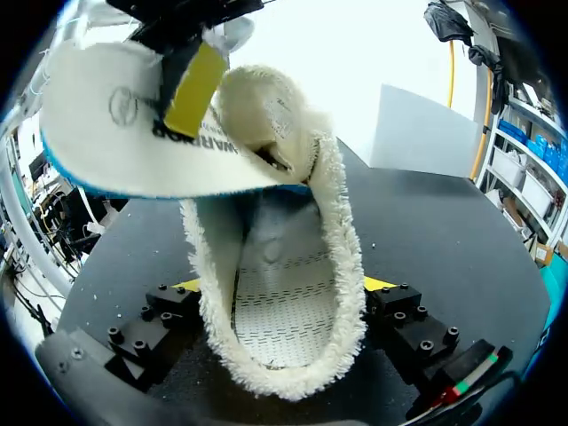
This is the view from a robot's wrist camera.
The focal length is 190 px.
(1) How far does the camera sit from pixel (431, 195)? Measure in millimeters.
Solution: 218
(2) How far does the camera sit from pixel (163, 264)? Measure in millimeters.
Solution: 128
(3) How far does the camera sit from pixel (404, 257)? Measure in millimeters.
Solution: 135
(4) How far does the camera sit from pixel (261, 345)? Measure in millimeters.
Solution: 79
(5) How far does the camera sit from pixel (243, 272)? Measure in millimeters.
Solution: 114
